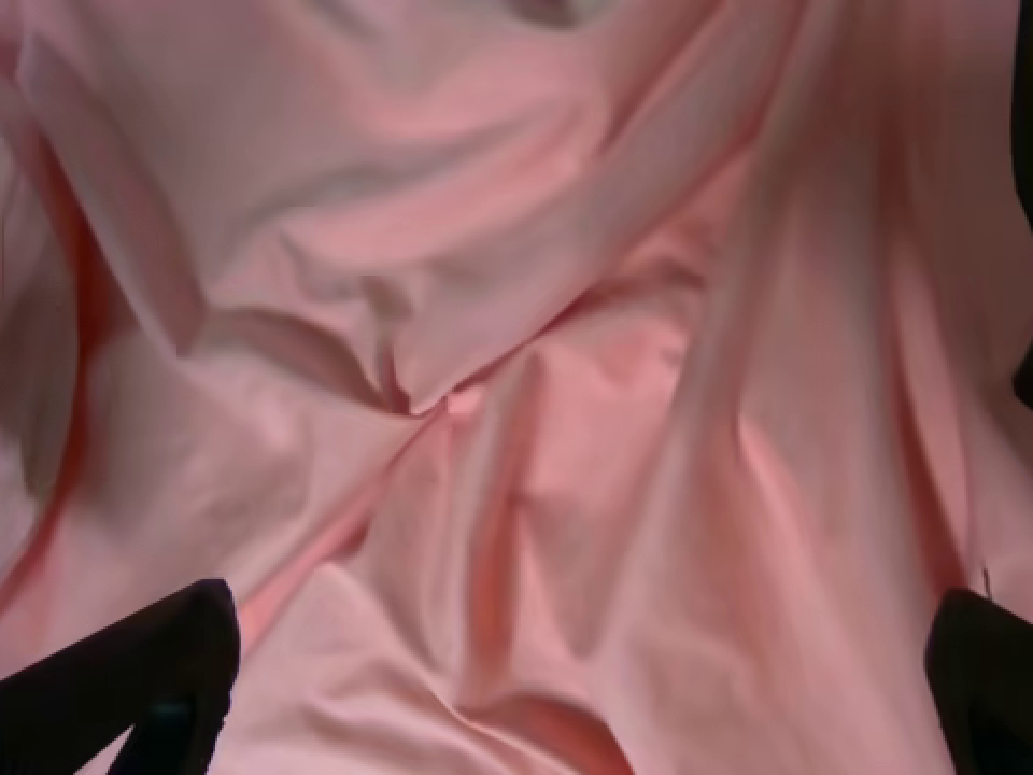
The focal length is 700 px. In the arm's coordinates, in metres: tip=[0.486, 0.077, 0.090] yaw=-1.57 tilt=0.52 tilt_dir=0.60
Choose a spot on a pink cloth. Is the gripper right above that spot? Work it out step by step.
Pink cloth: pixel (506, 302)
Going straight down, the gripper lands at: (695, 514)
Gap right in the picture ≈ -0.051 m
Gap up in the picture ≈ 0.057 m
Picture right, in the arm's axes = (cos(yaw), sin(yaw)) = (cos(-1.57), sin(-1.57)) = (0.001, -1.000)
Picture up, in the arm's axes = (-sin(yaw), cos(yaw)) = (1.000, 0.001)
Move = gap right × picture right + gap up × picture up = -0.051 × (0.001, -1.000) + 0.057 × (1.000, 0.001) = (0.057, 0.051) m
Goal = tip + move = (0.486, 0.077) + (0.057, 0.051) = (0.543, 0.128) m
Length of the move = √(0.057² + 0.051²) = 0.076 m
Lined up (within 0.02 m)? 0.076 ≥ 0.02, so no
